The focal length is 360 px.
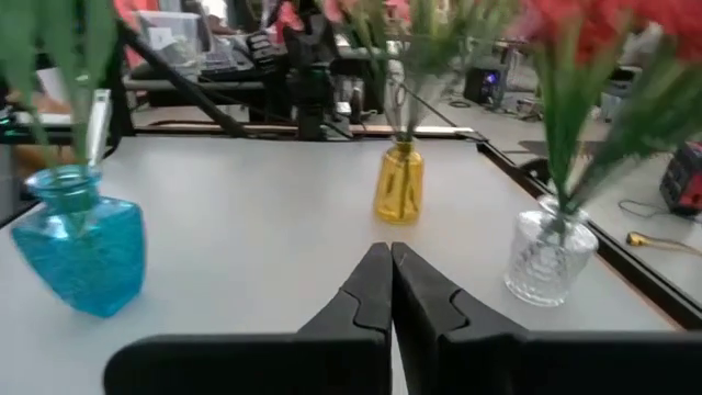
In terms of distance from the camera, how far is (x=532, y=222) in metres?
0.354

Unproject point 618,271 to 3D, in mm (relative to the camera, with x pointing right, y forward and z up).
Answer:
(313, 418, -86)

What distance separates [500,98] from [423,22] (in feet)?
15.778

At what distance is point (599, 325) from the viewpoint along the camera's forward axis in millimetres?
330

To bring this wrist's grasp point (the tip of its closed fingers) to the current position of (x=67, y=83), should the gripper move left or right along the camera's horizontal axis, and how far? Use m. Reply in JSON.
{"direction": "left", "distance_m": 0.216}

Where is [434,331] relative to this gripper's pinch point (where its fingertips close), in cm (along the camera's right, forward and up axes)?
(0.3, -4.7, -0.5)

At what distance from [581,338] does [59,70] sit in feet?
1.080

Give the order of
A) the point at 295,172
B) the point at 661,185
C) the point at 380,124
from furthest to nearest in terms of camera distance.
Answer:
the point at 661,185 → the point at 380,124 → the point at 295,172

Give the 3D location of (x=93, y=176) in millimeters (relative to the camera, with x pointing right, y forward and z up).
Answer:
(-210, 283, 18)

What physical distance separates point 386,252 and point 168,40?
4.556 ft

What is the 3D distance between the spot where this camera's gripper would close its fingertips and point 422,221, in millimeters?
376

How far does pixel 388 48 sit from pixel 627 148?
25.2 centimetres

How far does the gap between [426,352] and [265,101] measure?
3.447 feet

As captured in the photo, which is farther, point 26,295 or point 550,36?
point 26,295

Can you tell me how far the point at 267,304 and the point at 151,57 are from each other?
546 millimetres

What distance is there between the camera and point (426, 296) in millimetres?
71

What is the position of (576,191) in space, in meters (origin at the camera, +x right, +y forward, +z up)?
(0.201, 0.321, 0.007)

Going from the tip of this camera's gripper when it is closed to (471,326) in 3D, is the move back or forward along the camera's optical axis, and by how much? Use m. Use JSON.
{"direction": "back", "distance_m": 0.050}

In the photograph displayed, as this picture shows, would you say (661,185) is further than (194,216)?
Yes

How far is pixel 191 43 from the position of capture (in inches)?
47.97

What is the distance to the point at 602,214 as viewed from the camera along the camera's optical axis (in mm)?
2588

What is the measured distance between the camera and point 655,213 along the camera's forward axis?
2.655 m

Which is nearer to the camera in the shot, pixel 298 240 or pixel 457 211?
pixel 298 240

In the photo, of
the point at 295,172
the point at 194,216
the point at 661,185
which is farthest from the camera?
the point at 661,185

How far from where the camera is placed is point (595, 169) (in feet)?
1.008

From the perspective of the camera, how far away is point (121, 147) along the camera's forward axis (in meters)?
0.650

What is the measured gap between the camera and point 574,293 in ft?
1.204
